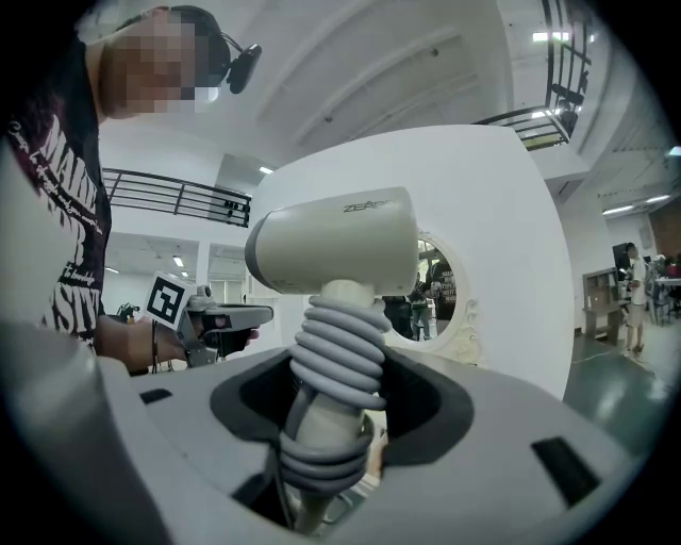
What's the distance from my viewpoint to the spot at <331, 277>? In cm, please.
Roughly 10.1 cm.
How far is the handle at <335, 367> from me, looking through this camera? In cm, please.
Roughly 7.8 cm from the viewpoint.
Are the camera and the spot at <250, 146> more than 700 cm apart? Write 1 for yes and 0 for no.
0
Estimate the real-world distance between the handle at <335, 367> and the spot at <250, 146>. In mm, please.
Approximately 5068 mm.
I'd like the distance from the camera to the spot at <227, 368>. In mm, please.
The camera is 62 mm from the spot at <227, 368>.
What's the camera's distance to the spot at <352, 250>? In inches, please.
Depth: 3.7 in.
